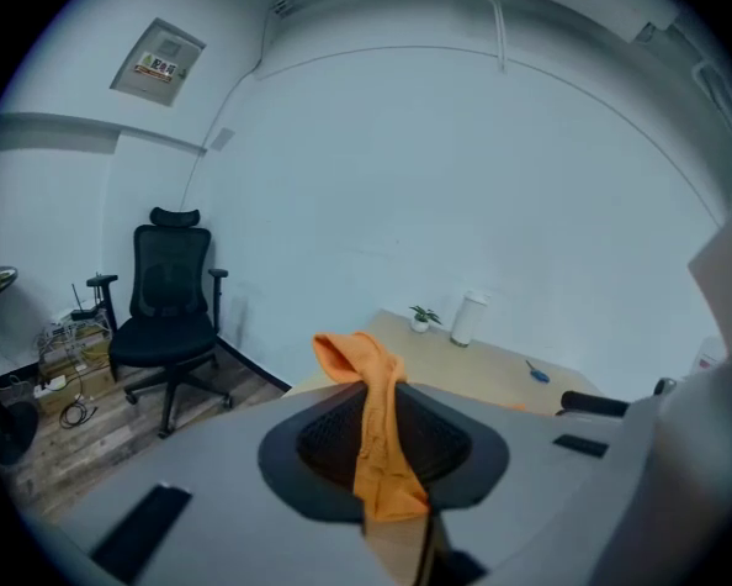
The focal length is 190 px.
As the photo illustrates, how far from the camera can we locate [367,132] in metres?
0.672

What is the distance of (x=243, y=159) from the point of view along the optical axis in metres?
0.926

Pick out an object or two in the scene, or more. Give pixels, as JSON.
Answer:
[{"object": "sleeve", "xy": [377, 406]}]

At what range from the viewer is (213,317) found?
85.4 centimetres

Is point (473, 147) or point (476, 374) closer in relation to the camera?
point (476, 374)

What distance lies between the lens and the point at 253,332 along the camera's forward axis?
109.3cm

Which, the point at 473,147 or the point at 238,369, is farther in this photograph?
the point at 238,369

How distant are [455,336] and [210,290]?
161.0cm

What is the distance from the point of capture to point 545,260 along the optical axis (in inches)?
20.77

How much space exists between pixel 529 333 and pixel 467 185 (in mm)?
638

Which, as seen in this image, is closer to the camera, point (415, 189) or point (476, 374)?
point (476, 374)

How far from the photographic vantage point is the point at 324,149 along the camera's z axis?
750mm

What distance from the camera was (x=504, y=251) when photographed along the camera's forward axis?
0.581 metres

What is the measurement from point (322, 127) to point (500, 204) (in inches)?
34.99

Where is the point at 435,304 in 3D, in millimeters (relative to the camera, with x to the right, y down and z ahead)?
(274, 44, 703)

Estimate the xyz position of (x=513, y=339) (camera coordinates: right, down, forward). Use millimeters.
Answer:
(594, 192, 615)

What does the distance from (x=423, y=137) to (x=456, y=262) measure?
531mm

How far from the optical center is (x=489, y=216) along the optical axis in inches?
22.85
